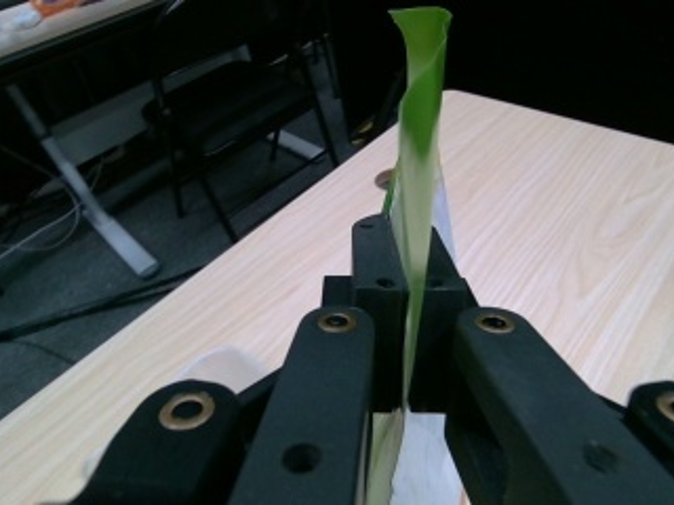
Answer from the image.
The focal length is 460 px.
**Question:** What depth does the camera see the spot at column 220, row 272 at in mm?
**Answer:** around 543 millimeters

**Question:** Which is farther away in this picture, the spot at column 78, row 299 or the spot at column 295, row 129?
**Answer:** the spot at column 295, row 129

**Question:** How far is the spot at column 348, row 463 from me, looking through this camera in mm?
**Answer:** around 50 millimeters

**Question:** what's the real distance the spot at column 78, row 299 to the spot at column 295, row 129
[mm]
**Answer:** around 1079 millimeters

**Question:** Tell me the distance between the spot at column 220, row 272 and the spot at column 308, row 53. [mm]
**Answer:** around 2313 millimeters

